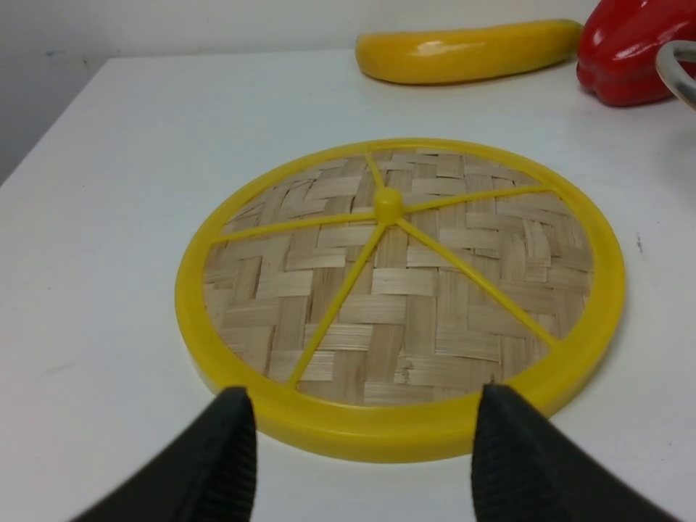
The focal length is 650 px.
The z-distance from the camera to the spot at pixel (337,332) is 28.0 cm.
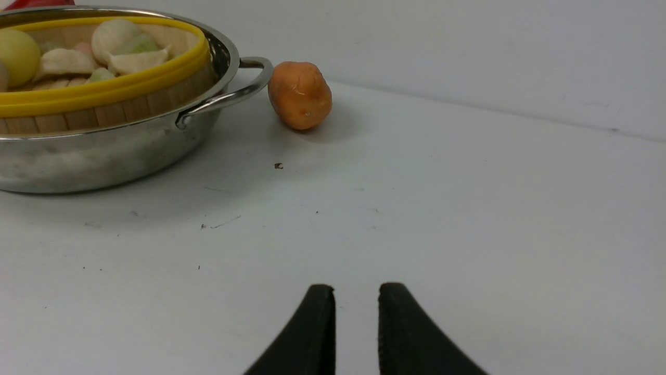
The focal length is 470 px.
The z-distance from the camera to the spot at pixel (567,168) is 46.6 cm.
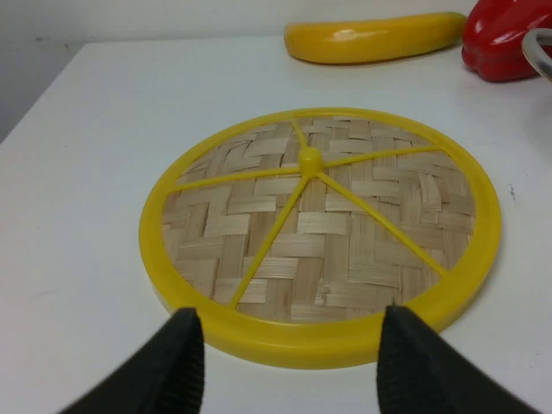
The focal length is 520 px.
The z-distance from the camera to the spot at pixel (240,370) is 25.7 cm.
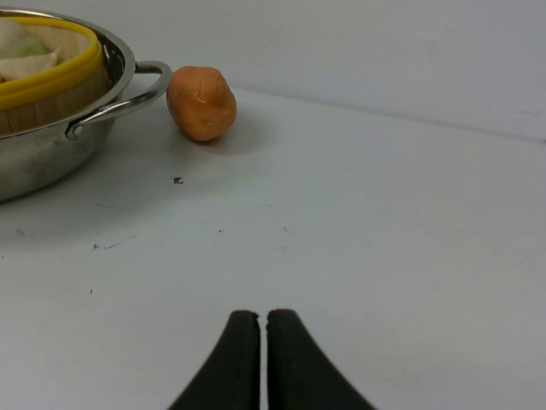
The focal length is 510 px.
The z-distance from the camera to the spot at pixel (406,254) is 38.2 cm.
